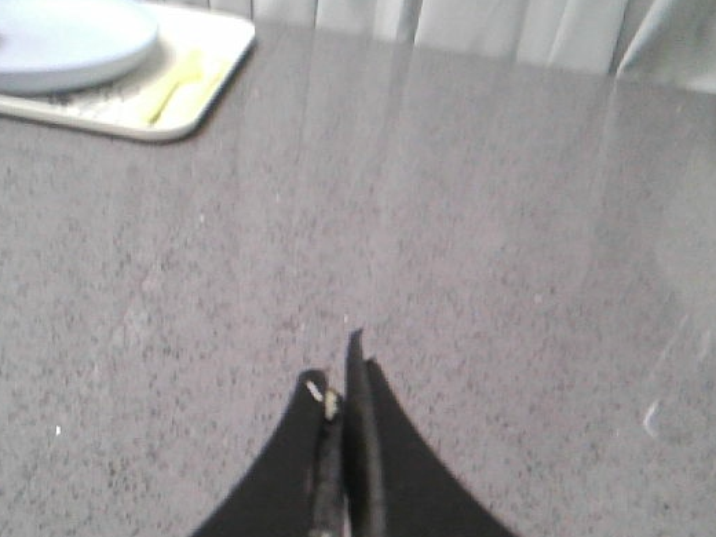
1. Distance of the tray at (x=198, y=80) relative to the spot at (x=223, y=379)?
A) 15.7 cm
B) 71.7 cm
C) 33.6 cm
C
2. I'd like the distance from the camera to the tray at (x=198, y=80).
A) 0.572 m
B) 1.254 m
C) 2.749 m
A
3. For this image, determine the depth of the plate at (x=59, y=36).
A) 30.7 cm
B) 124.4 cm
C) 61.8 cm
C
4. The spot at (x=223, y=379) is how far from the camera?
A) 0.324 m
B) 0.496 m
A
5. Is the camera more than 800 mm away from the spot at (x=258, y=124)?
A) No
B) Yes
A
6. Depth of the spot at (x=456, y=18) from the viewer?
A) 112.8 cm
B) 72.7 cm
B
